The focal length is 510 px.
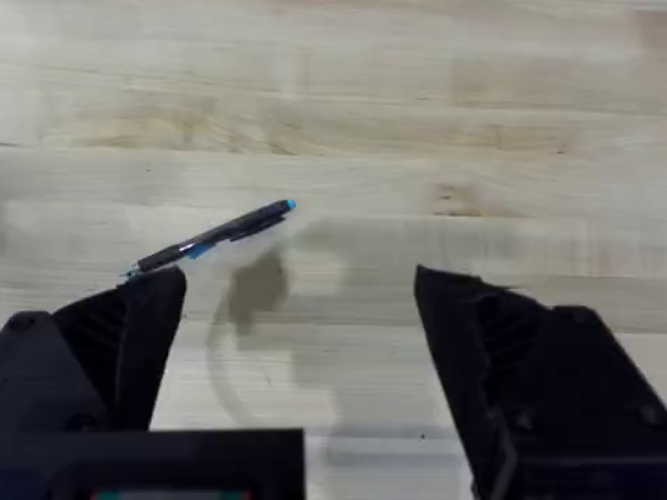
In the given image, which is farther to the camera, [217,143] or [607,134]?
[607,134]

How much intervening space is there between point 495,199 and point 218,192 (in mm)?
227

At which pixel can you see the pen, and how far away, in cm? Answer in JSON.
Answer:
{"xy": [210, 240], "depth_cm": 39.7}

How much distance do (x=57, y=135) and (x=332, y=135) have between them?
222 millimetres

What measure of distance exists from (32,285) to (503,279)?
1.242ft

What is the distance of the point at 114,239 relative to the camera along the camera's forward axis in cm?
39.5

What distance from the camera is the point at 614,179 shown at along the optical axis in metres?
0.441

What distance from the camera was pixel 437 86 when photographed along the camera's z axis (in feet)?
1.402

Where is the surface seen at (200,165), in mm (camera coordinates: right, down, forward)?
(-108, -68, 404)

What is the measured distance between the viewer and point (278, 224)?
40.9 centimetres

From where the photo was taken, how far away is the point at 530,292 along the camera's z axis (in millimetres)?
430

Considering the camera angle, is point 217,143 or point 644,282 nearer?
point 217,143

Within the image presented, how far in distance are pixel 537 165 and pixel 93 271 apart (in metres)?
0.371

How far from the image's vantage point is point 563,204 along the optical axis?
1.428 feet

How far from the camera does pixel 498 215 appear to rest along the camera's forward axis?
0.429 m

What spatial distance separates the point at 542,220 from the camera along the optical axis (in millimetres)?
433

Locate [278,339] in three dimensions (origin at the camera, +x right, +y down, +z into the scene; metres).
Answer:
(-0.044, 0.072, 0.406)
